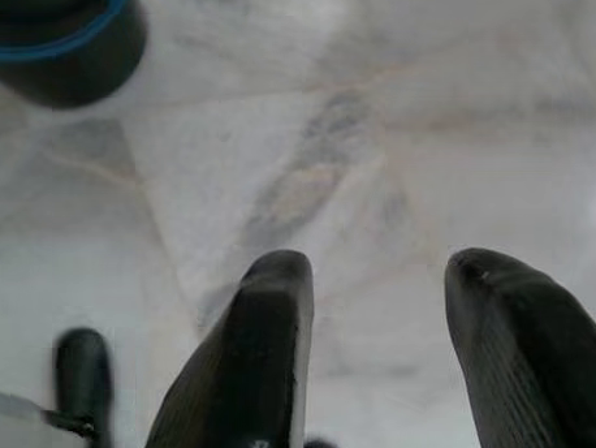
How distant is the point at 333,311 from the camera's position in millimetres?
694

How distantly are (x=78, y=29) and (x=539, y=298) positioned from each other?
2.213 feet

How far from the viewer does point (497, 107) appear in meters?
0.759

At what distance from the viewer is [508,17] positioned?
0.818 m

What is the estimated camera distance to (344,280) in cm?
70.2

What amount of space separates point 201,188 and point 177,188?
33 millimetres

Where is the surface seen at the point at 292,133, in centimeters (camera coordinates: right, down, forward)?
(-1.0, -12.6, 74.6)

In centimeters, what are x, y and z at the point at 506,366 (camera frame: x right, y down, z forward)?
(2.8, 1.9, 7.0)

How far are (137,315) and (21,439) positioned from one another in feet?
0.963

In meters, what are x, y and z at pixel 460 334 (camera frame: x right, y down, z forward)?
(0.029, 0.020, 0.095)

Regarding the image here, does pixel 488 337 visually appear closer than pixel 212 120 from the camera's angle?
Yes

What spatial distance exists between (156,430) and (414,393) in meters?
0.654

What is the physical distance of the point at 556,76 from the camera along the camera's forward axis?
0.788 metres

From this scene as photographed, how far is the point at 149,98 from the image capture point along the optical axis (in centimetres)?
76.9

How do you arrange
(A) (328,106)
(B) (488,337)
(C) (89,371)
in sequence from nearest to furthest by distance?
(B) (488,337) → (C) (89,371) → (A) (328,106)

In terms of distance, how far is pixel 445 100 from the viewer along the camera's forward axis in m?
0.757

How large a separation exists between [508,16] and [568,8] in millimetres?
104

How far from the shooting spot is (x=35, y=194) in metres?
0.757

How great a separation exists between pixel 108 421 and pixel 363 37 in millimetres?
629

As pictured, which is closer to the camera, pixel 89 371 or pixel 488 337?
pixel 488 337

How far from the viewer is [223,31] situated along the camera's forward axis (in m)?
0.784

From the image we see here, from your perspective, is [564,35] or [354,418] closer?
[354,418]

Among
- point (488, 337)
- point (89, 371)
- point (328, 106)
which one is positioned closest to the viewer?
point (488, 337)
